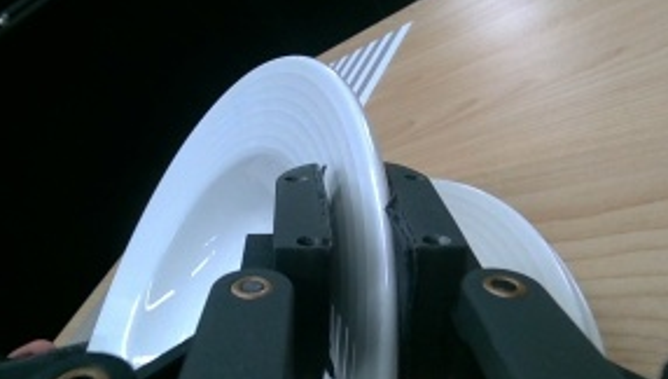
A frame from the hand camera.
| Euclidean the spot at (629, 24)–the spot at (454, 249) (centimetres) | 26.2 |
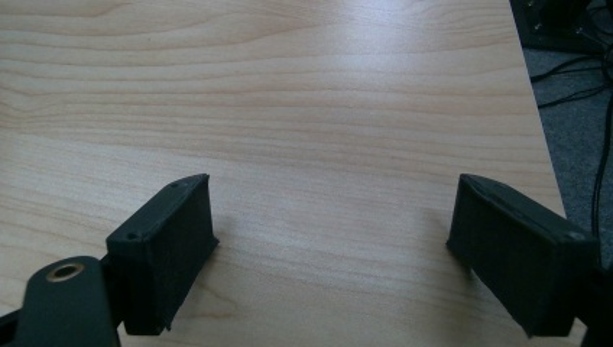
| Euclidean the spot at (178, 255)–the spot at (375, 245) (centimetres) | 6.1 |
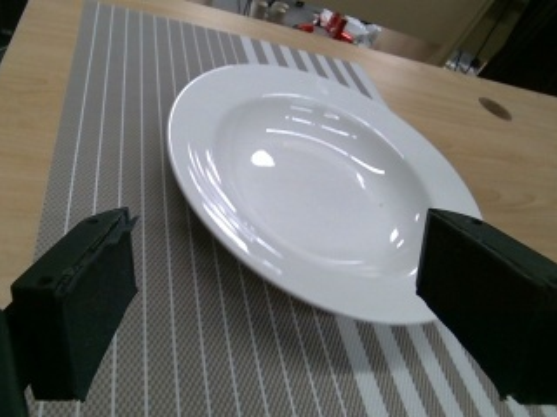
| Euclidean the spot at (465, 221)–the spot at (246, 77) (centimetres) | 22.0 |
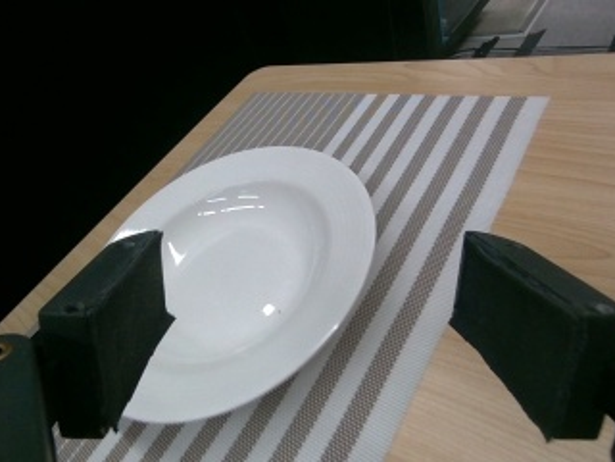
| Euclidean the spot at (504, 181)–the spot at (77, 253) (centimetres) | 36.9 |
